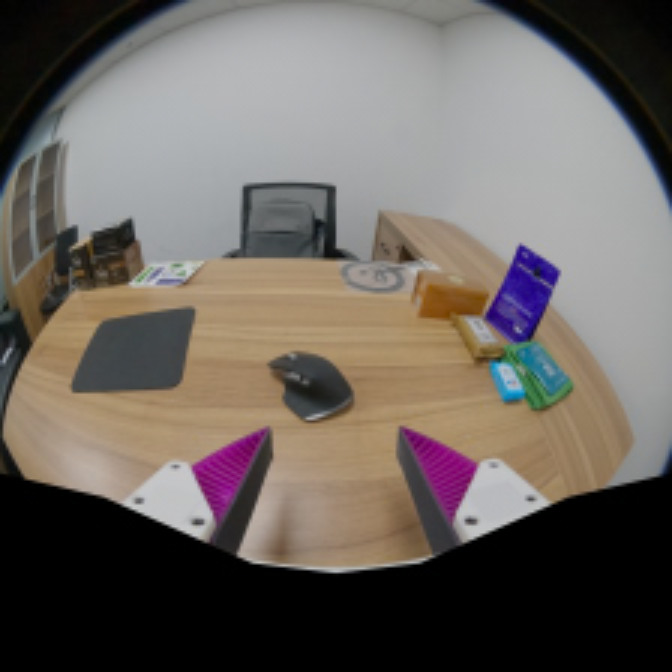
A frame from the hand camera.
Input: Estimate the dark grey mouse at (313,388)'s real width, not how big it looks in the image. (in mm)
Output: Something like 78 mm.
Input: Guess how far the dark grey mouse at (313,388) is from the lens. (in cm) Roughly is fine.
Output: Maybe 31 cm.
